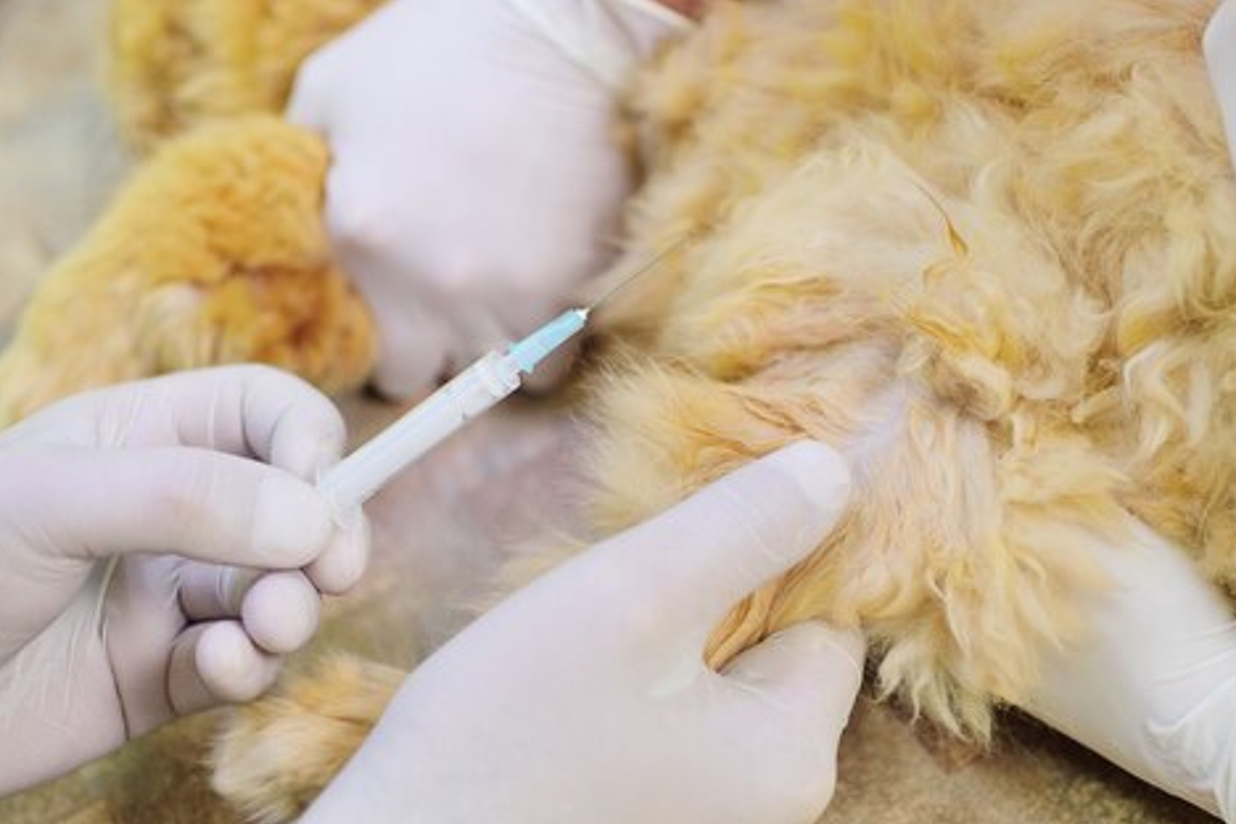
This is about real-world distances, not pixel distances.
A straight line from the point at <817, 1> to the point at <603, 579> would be 5.7 inches long.
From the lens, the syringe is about 18.1 inches away.
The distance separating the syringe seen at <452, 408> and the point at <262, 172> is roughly 3.7 inches.
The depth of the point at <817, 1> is 19.3 inches.
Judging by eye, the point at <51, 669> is 18.0 inches from the camera.
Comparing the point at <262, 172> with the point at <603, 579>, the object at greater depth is the point at <262, 172>.
